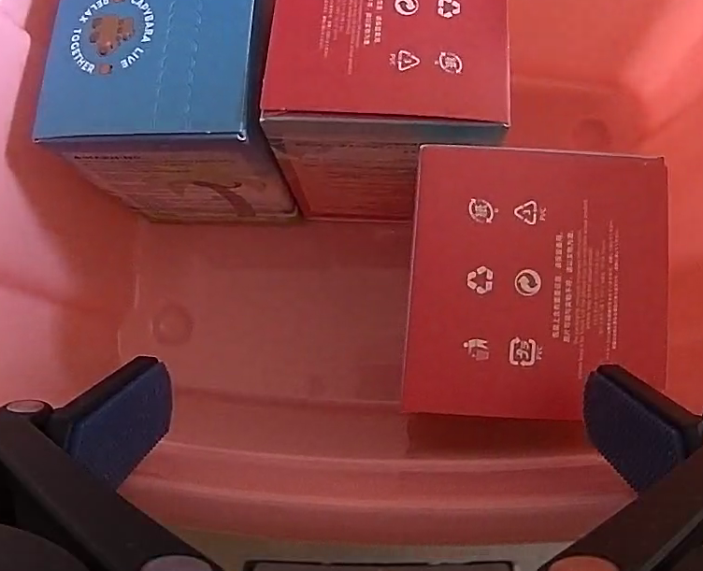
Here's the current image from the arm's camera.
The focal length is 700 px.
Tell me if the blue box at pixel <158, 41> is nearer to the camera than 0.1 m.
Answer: no
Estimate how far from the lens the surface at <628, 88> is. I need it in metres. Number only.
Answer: 0.283
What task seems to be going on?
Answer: Picking or placing boxes in a bin
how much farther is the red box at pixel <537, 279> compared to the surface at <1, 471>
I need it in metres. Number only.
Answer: 0.091
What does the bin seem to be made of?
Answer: Plastic
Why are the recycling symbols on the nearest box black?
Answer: The symbols on the nearest box are white or pale, not black.
